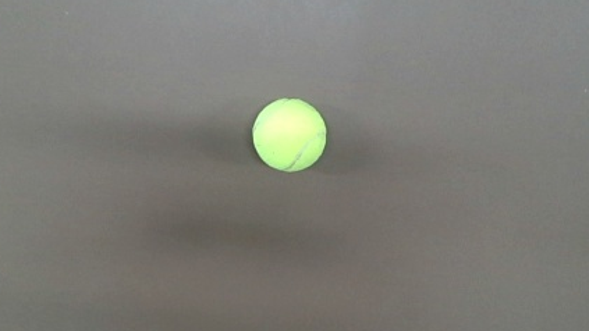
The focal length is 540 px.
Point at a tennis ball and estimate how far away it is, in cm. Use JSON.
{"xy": [288, 130], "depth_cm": 46.7}
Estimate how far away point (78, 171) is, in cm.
53.0
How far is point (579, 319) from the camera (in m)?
0.559
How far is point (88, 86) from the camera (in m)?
0.510
